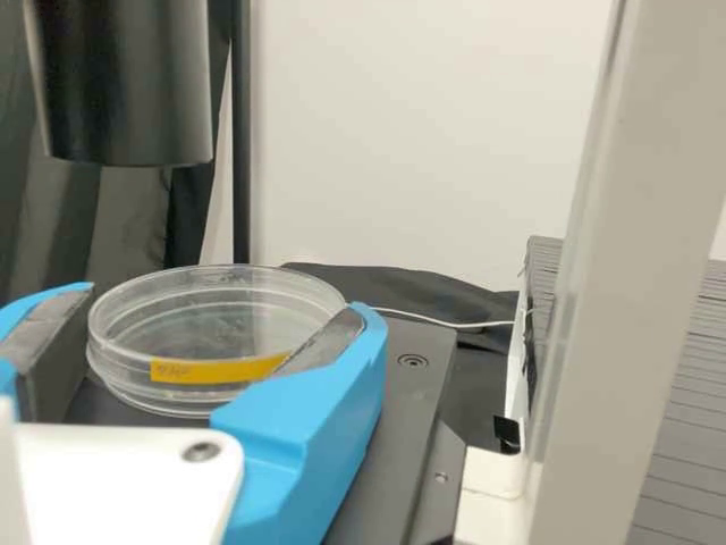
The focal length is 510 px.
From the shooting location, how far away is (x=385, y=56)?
28.26 inches

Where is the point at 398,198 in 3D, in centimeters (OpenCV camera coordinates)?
(5.6, -11.4, 79.4)

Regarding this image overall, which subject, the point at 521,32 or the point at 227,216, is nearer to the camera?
the point at 521,32

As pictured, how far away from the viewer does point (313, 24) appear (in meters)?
0.730

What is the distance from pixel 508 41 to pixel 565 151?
0.163 m

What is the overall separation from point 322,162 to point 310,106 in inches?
3.41

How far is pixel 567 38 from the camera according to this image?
2.110 feet

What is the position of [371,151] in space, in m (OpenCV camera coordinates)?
(0.013, -0.183, 0.778)

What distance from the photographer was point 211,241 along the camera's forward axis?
3.070ft

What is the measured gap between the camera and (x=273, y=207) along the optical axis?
0.869 metres

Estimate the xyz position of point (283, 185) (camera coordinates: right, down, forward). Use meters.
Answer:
(-0.132, -0.143, 0.847)

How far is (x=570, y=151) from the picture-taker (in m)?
0.694

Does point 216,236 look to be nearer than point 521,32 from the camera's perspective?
No

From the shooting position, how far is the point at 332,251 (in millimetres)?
870

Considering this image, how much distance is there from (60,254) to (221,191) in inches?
10.60

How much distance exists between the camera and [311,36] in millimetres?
738

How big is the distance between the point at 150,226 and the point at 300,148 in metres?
0.296

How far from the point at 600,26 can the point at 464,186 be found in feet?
0.844

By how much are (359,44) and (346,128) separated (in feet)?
0.385

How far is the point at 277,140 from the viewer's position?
0.819 meters
